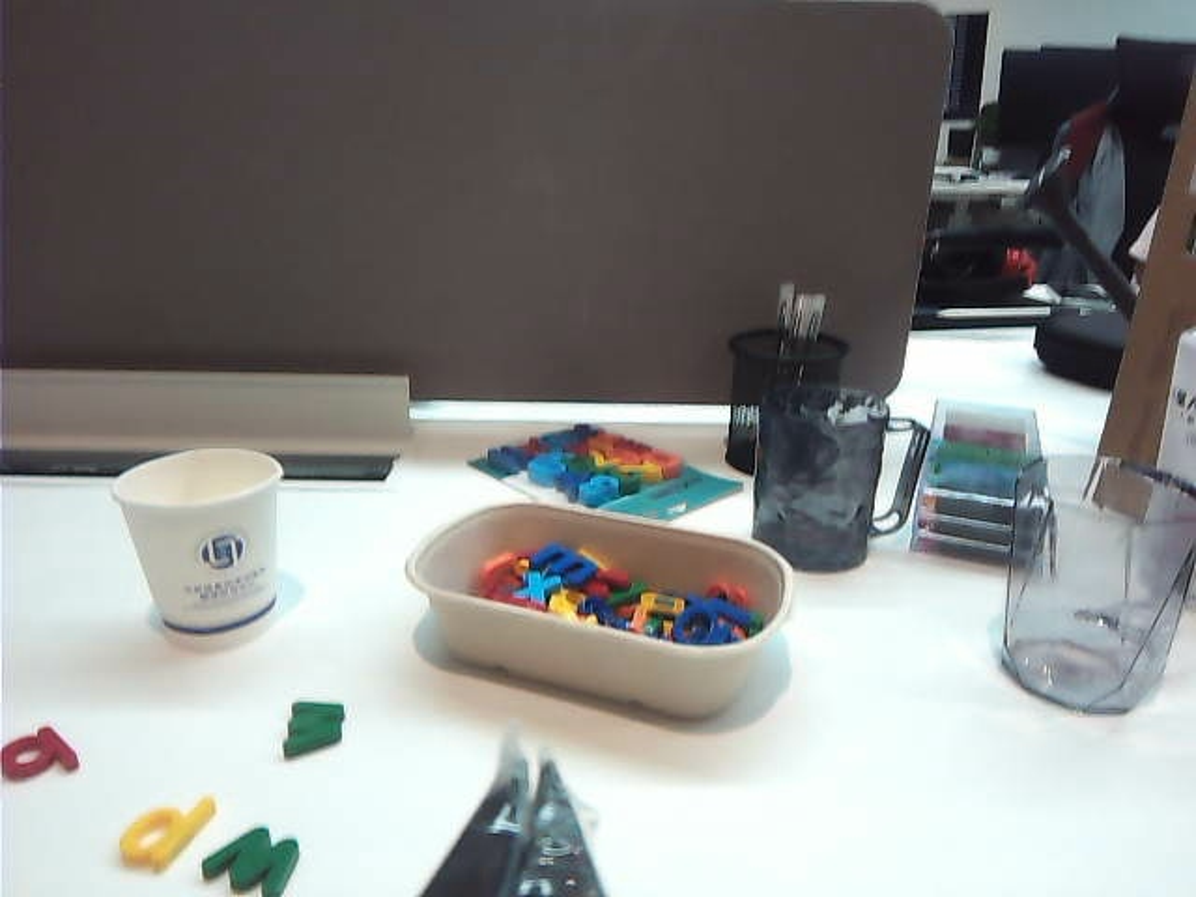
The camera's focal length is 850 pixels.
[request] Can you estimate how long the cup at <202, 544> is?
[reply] about 3.8 inches
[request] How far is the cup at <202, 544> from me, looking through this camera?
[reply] about 15.8 inches
